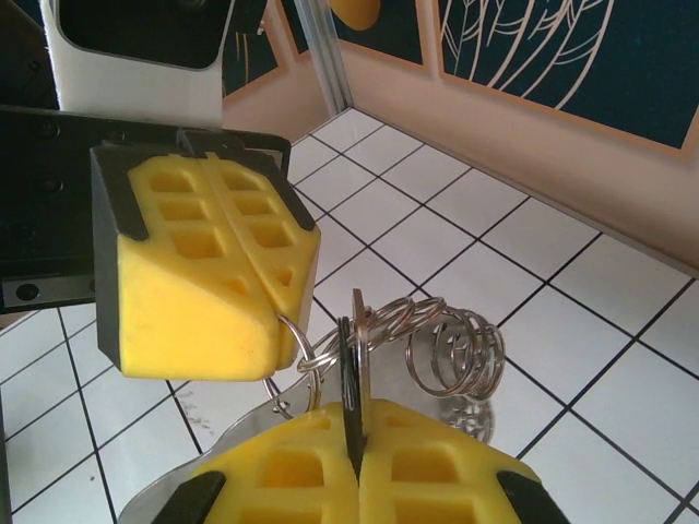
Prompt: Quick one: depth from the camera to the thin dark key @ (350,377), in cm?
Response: around 7.5 cm

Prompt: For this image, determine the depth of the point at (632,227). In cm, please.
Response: around 48.9 cm

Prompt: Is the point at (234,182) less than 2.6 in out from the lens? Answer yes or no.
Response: no

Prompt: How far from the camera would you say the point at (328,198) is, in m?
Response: around 0.663 m

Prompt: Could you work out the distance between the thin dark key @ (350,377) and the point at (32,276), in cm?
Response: around 11.3 cm

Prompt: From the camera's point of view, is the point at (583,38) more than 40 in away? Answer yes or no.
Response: no

